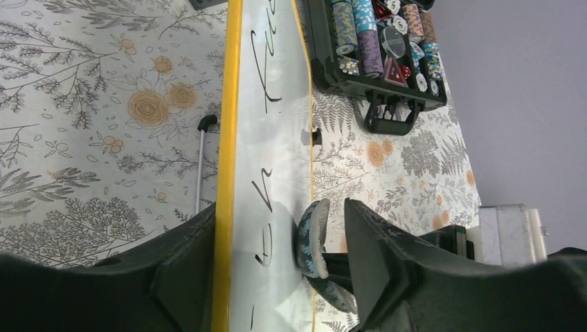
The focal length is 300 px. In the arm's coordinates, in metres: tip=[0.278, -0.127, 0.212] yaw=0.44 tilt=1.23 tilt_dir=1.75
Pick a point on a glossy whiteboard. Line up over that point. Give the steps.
Glossy whiteboard: at (259, 174)
Going straight down, the gripper lands at: (270, 210)
Gap right in the picture ≈ -0.013 m
Gap up in the picture ≈ 0.016 m
Picture right, in the arm's axes = (cos(yaw), sin(yaw)) = (cos(0.44), sin(0.44)) = (0.905, 0.426)
Picture up, in the arm's axes = (-sin(yaw), cos(yaw)) = (-0.426, 0.905)
Move = gap right · picture right + gap up · picture up = -0.013 · (0.905, 0.426) + 0.016 · (-0.426, 0.905) = (-0.019, 0.009) m
Target = tip + move = (0.278, -0.127) + (-0.019, 0.009) = (0.259, -0.118) m
Length of the move = √((-0.019)² + 0.009²) = 0.021 m
Lined up before moving (within 0.02 m)? 0.021 ≥ 0.02, so no
